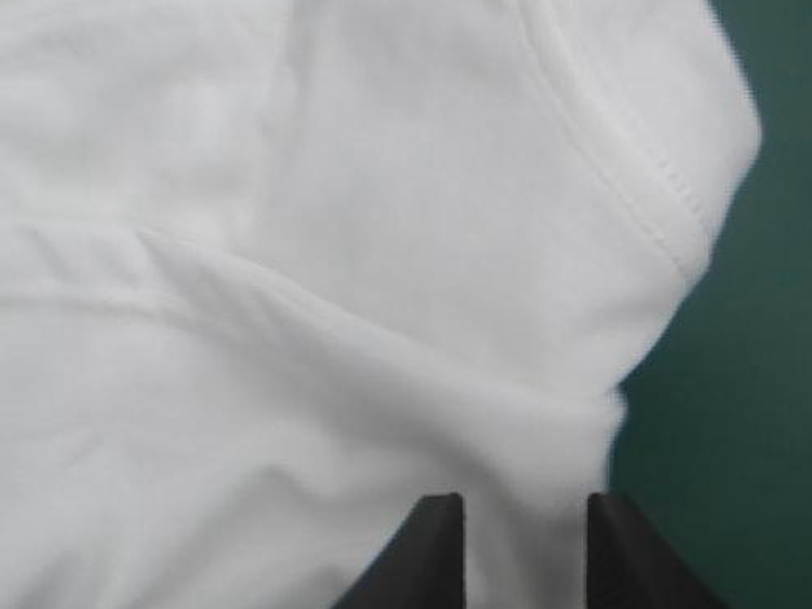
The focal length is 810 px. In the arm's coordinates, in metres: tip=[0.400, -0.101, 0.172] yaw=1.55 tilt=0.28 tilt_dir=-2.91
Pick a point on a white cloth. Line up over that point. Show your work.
White cloth: pixel (341, 247)
Where the gripper would land: (532, 474)
Gap right in the image ≈ -0.045 m
Gap up in the image ≈ 0.046 m
Image right, in the arm's axes = (cos(yaw), sin(yaw)) = (cos(1.55), sin(1.55)) = (0.021, 1.000)
Image up, in the arm's axes = (-sin(yaw), cos(yaw)) = (-1.000, 0.021)
Move = gap right × image right + gap up × image up = -0.045 × (0.021, 1.000) + 0.046 × (-1.000, 0.021) = (-0.047, -0.044) m
Target = tip + move = (0.400, -0.101) + (-0.047, -0.044) = (0.353, -0.145) m
Distance to move = √((-0.047)² + (-0.044)²) = 0.064 m
Lined up before the move (within 0.02 m)? 0.064 ≥ 0.02, so no
